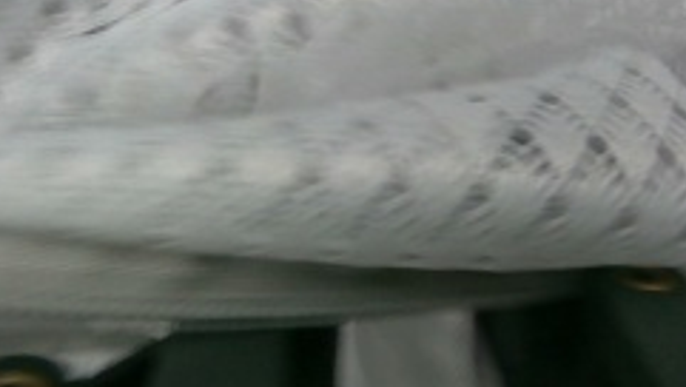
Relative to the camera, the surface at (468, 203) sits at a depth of 6.3 centimetres.
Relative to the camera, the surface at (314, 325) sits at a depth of 7.0 centimetres.
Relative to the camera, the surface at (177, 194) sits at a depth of 6.4 centimetres.
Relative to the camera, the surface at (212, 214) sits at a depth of 6.4 centimetres.
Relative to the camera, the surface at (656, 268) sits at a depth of 7.1 centimetres.
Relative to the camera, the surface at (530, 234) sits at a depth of 6.6 centimetres.
